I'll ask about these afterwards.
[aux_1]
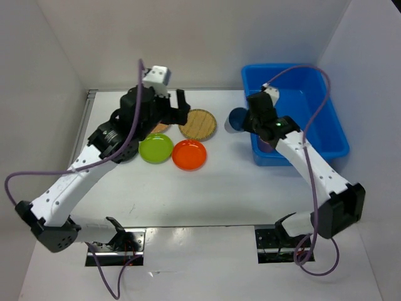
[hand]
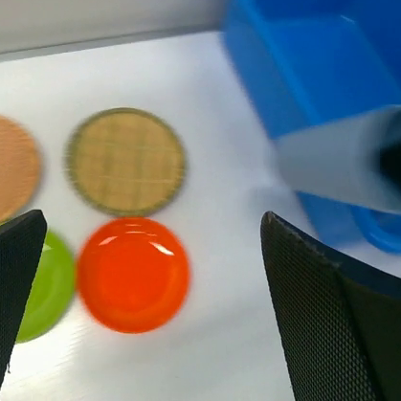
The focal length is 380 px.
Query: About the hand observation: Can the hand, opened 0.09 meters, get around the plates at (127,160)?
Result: No
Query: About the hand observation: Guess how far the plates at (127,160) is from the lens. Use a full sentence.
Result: The camera is separated from the plates at (127,160) by 0.567 meters.
